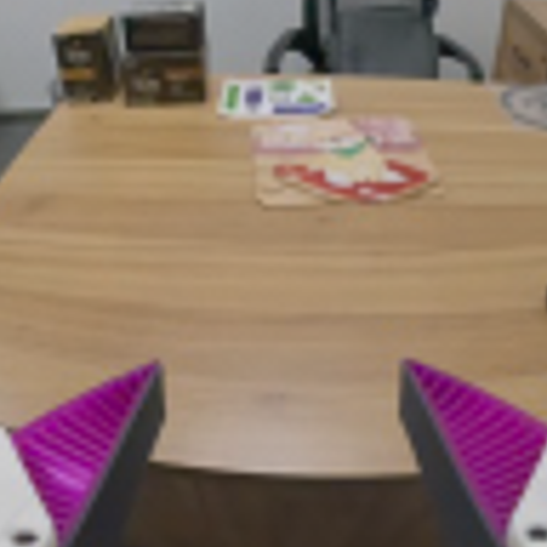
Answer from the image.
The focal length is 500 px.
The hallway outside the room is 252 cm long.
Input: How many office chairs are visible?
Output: One
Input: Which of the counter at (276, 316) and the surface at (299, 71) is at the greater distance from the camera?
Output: The surface at (299, 71)
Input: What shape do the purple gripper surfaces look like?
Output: They look roughly triangular.
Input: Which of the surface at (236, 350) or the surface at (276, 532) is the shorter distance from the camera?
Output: The surface at (236, 350)
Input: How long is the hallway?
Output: 252 cm
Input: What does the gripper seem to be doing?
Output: Hovering open over a table
